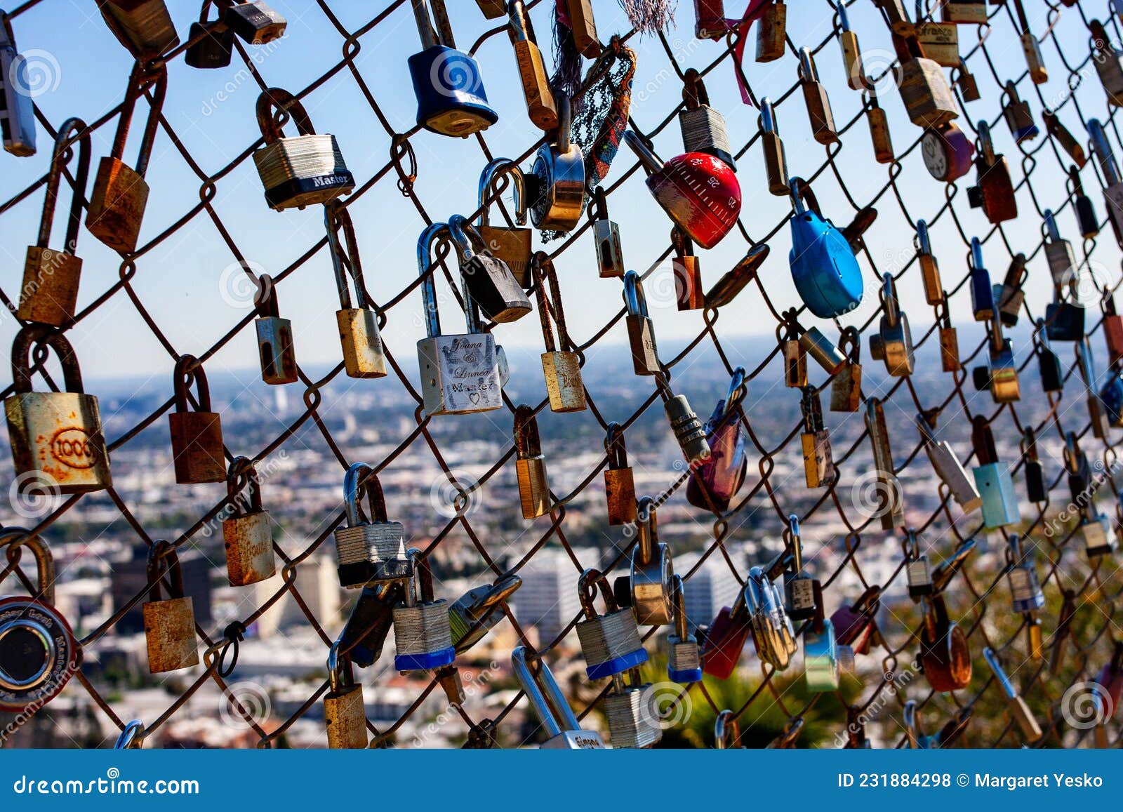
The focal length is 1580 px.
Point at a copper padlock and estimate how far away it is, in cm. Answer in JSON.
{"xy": [196, 429], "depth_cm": 64.9}
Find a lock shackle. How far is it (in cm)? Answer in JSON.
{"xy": [55, 177], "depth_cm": 60.8}
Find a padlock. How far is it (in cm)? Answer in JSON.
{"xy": [56, 264], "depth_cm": 60.0}
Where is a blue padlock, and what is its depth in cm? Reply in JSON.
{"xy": [821, 260], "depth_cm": 81.9}
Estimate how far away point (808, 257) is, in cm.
82.3
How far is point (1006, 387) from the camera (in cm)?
105.5
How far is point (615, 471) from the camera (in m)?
0.761
